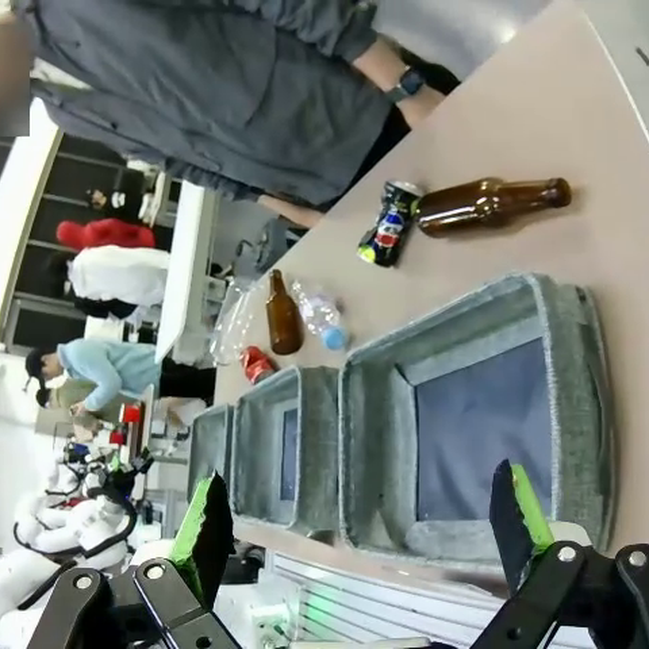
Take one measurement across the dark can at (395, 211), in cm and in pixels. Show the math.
Physical span ≈ 11.1 cm
Edges: (373, 263), (408, 183)
Apparent span = √((408 − 373)² + (263 − 183)²) = 87 px
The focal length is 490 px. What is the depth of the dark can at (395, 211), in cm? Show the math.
Distance from the camera = focal length × physical span ÷ apparent span = 490 × 11.1 ÷ 87 = 62.5 cm
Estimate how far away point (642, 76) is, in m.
0.28
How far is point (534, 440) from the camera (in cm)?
37.0
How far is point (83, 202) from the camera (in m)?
5.47
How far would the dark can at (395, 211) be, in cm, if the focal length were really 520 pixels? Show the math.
Distance from the camera = focal length × physical span ÷ apparent span = 520 × 11.1 ÷ 87 = 66.3 cm
